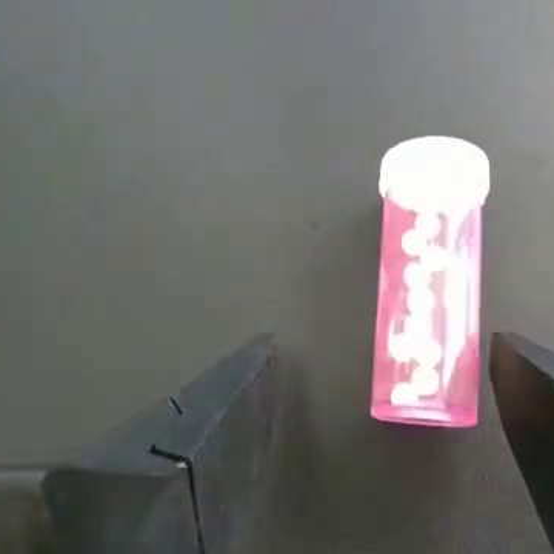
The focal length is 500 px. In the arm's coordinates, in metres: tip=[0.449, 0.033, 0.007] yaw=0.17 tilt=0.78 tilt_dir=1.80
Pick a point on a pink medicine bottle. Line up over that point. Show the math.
Pink medicine bottle: pixel (428, 293)
Going straight down, the gripper lands at: (397, 359)
Gap right in the picture ≈ 0.007 m
Gap up in the picture ≈ 0.012 m
Picture right, in the arm's axes = (cos(yaw), sin(yaw)) = (cos(0.17), sin(0.17)) = (0.986, 0.169)
Picture up, in the arm's axes = (-sin(yaw), cos(yaw)) = (-0.169, 0.986)
Move = gap right × picture right + gap up × picture up = 0.007 × (0.986, 0.169) + 0.012 × (-0.169, 0.986) = (0.005, 0.013) m
New position = tip + move = (0.449, 0.033) + (0.005, 0.013) = (0.454, 0.046) m
Distance to move = √(0.005² + 0.013²) = 0.014 m
Already lined up (within 0.02 m)? 0.014 < 0.02, so yes
